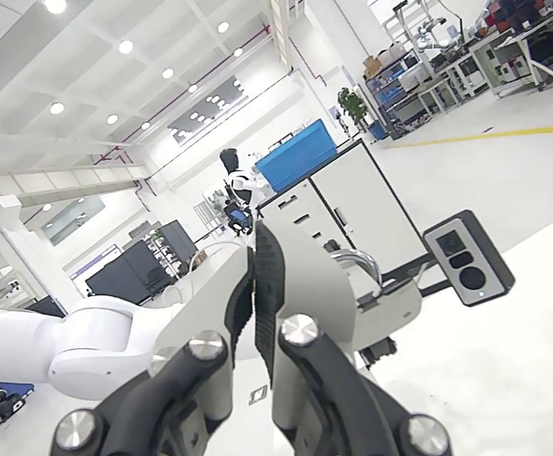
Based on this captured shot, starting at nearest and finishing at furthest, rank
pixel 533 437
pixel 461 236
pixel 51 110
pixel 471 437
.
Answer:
pixel 461 236 → pixel 533 437 → pixel 471 437 → pixel 51 110

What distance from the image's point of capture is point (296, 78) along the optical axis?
251.32 inches

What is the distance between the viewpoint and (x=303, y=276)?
10.4 cm

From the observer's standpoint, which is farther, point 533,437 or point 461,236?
point 533,437

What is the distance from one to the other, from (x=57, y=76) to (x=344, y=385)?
5616 mm

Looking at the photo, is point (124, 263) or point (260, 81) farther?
point (260, 81)

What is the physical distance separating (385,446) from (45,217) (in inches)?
267.13

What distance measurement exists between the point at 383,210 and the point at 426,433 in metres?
2.543

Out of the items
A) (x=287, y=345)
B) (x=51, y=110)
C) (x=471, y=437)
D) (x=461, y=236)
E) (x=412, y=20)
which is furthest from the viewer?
(x=412, y=20)

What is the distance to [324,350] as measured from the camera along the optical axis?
0.085 metres

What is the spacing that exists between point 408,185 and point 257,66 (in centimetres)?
367.6

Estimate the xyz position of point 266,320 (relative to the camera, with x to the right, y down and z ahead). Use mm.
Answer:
(-3, 29, 115)

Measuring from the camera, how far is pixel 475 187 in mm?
3049

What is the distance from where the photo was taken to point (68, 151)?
5.766m

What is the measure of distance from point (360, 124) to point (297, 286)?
262.17 inches

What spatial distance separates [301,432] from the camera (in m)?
0.088

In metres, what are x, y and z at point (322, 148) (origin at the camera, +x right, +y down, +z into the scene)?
(0.307, -0.522, 2.434)

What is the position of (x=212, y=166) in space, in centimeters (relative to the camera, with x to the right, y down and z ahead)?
(-103.2, -104.2, 597.7)

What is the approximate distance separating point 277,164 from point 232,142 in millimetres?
3910

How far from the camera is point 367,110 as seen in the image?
633.3 cm

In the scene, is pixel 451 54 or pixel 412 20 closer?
pixel 451 54

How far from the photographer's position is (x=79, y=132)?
579.8 cm

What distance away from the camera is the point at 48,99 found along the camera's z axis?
4667 mm
